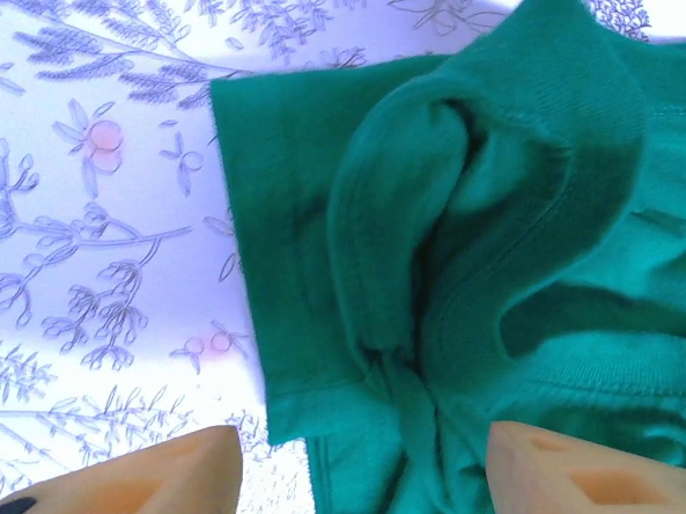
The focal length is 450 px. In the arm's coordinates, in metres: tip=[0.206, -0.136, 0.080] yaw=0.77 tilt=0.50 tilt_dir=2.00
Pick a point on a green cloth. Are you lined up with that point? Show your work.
Green cloth: at (479, 232)
Going straight down, the gripper lands at: (335, 389)
Error right in the picture ≈ 0.037 m
Error up in the picture ≈ 0.046 m
Picture right, in the arm's axes = (cos(yaw), sin(yaw)) = (cos(0.77), sin(0.77)) = (0.718, 0.696)
Picture up, in the arm's axes = (-sin(yaw), cos(yaw)) = (-0.696, 0.718)
Move = error right * picture right + error up * picture up = 0.037 * (0.718, 0.696) + 0.046 * (-0.696, 0.718) = (-0.005, 0.059) m
New position = tip + move = (0.206, -0.136) + (-0.005, 0.059) = (0.201, -0.077) m
Distance to move = sqrt((-0.005)^2 + 0.059^2) = 0.059 m
Lined up (within 0.02 m)? 0.059 >= 0.02, so no
